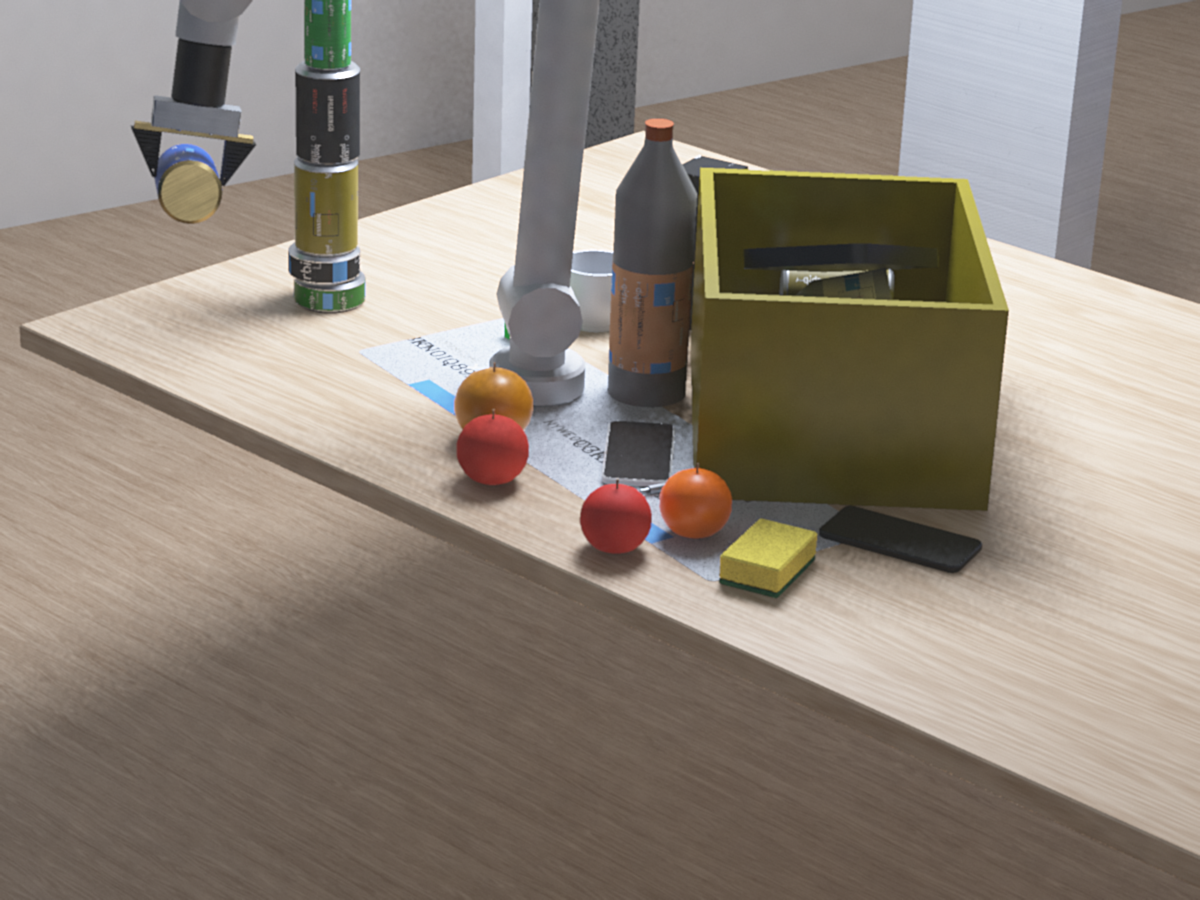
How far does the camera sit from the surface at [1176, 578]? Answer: 2.66 meters
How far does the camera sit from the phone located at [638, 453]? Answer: 2.86 meters
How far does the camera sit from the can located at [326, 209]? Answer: 3.15 meters
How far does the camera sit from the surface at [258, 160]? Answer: 5.44 meters
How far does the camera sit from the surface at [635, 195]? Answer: 2.90 meters
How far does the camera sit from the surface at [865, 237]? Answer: 3.07 meters
